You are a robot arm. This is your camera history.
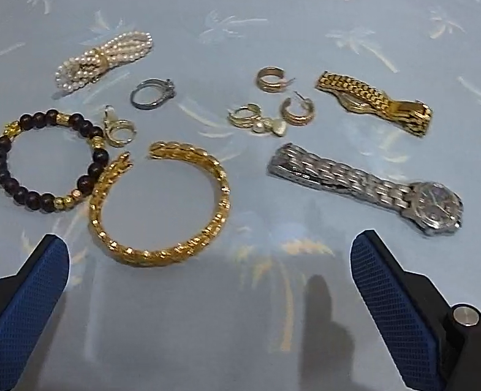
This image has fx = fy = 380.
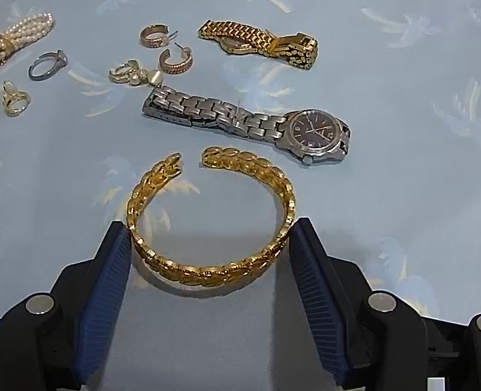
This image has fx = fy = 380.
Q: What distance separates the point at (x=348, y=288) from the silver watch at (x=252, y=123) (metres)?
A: It comes to 0.090 m.
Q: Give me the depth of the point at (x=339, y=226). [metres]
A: The point at (x=339, y=226) sits about 0.138 m away.
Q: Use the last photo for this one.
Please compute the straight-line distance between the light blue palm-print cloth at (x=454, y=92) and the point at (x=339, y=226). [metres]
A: Approximately 0.102 m.
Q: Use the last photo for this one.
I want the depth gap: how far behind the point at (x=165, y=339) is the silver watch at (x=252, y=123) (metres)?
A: That's about 0.041 m.
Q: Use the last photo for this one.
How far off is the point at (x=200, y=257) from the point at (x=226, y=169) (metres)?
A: Looks like 0.038 m.
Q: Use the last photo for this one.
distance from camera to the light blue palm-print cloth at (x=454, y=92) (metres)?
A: The depth is 0.169 m.
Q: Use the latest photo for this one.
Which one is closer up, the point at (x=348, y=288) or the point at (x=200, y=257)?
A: The closer one is the point at (x=348, y=288).
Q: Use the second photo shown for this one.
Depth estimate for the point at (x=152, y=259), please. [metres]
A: 0.125 m.
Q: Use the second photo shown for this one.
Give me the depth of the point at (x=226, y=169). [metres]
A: That's 0.152 m.
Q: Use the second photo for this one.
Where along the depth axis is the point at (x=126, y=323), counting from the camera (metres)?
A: Looks like 0.121 m.
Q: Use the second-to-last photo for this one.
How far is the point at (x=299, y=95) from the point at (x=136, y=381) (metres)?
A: Roughly 0.155 m in a straight line.
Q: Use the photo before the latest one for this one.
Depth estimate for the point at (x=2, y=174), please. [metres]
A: 0.157 m.
